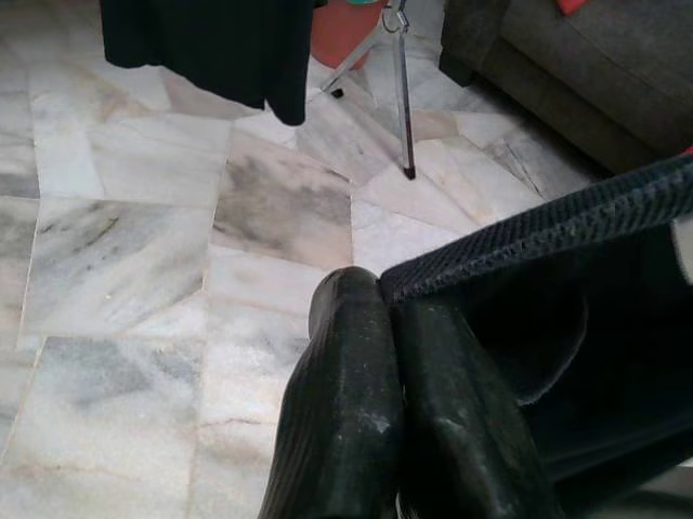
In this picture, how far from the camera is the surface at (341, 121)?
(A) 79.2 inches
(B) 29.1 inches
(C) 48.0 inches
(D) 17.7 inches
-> C
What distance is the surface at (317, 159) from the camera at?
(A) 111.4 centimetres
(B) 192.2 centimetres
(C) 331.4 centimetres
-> A
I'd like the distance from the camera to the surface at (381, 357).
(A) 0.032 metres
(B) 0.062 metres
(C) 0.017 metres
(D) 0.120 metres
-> B
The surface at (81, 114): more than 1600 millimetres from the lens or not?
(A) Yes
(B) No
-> B
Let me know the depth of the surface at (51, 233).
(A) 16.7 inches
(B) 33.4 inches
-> B
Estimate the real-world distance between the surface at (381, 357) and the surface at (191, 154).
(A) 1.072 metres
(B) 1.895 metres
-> A
